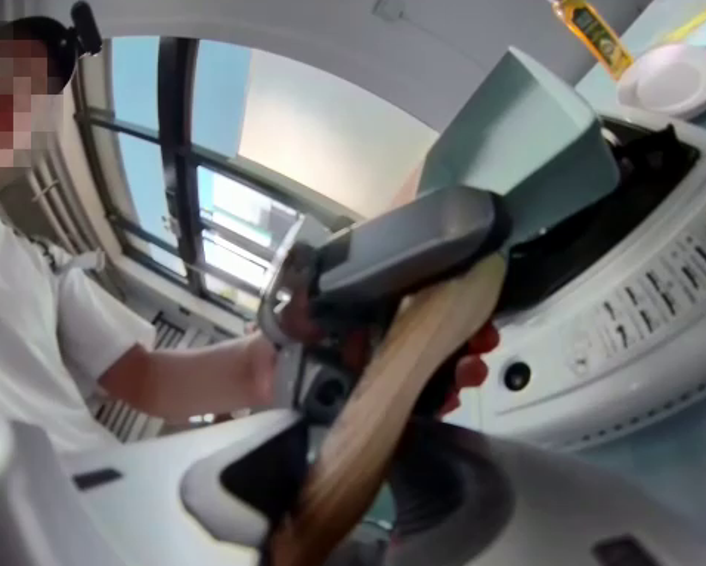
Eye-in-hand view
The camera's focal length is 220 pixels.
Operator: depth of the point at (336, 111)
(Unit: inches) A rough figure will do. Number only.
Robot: 45
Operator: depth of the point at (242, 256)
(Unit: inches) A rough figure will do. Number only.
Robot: 86
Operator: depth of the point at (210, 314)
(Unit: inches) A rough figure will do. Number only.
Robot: 119
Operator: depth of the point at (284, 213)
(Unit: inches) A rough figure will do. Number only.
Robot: 68
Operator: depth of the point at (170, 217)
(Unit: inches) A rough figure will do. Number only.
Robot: 74
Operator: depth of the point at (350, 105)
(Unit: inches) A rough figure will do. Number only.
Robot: 44
